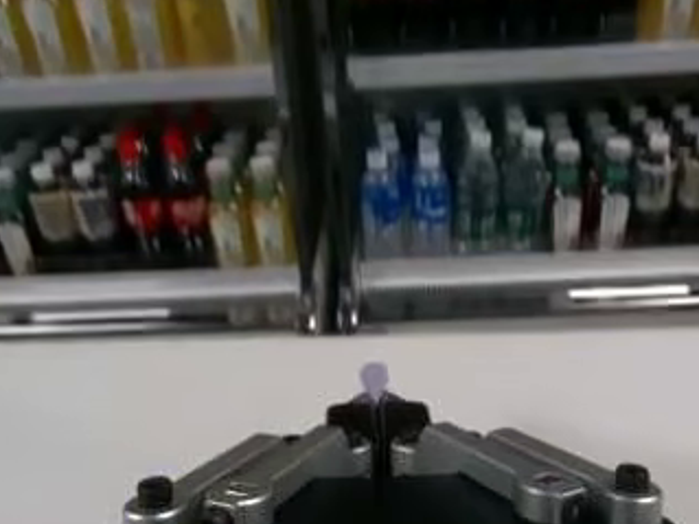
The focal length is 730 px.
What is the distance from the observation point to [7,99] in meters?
1.111

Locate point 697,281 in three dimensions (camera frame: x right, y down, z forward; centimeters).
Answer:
(55.7, 3.2, 112.7)

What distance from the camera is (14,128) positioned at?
4.590ft

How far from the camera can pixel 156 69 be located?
110.8 centimetres

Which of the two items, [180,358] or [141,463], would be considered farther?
[180,358]

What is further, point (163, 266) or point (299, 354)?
point (163, 266)

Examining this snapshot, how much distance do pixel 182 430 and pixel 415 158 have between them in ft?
3.084

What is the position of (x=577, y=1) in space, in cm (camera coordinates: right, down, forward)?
(32.9, -37.5, 104.8)

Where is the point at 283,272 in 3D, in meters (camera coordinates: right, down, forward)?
(-0.107, 0.020, 1.211)

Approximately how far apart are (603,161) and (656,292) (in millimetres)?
225

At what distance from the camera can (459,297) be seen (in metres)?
1.154

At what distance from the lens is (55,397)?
1.083 feet

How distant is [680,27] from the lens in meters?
1.038

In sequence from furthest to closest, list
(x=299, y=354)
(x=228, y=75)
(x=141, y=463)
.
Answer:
(x=228, y=75)
(x=299, y=354)
(x=141, y=463)

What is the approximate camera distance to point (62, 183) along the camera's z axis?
1.202 m

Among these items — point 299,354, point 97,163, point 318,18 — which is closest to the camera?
point 299,354

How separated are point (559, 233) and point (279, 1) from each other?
0.559 m

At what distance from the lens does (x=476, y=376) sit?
1.046ft

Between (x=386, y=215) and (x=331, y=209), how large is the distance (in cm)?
8.8

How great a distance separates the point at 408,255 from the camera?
47.64 inches

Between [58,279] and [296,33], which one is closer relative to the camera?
[296,33]

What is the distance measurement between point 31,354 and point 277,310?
2.721 feet

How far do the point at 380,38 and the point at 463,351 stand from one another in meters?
0.832
